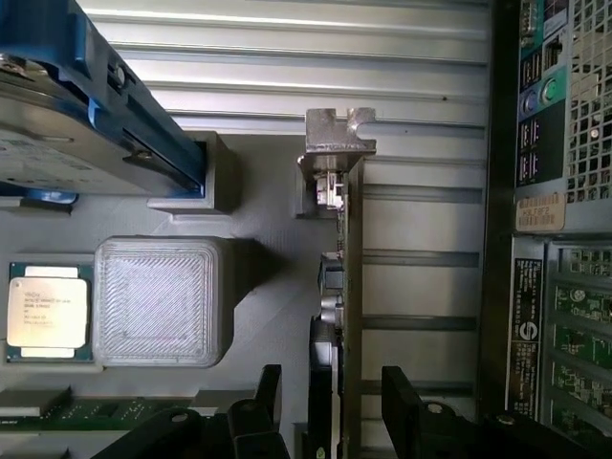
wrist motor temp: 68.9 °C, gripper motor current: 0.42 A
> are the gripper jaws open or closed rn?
Open, with a gap between
> distance from camera to the grey moulded holder tray at pixel 268,220? Use a full sentence.
From the lens, the grey moulded holder tray at pixel 268,220 is about 0.222 m away.
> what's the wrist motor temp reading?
68.9 °C
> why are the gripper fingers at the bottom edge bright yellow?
They aren't yellow, the gripper fingers are black.
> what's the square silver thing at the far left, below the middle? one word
Processor
